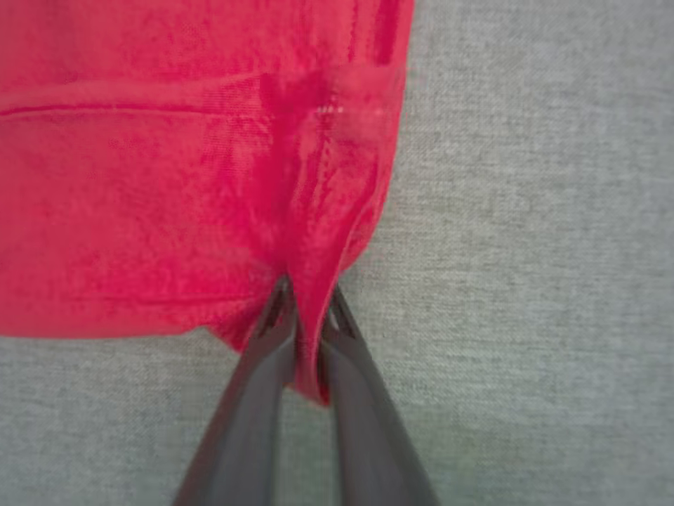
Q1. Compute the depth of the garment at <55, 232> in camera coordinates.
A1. 0.089 metres.

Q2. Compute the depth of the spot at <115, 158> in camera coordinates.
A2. 0.090 metres.

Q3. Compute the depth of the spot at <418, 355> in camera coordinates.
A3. 0.099 metres.

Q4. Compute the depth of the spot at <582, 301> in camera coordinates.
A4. 0.101 metres.

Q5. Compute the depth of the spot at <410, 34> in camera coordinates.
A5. 0.098 metres.

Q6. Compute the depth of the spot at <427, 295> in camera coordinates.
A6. 0.098 metres.

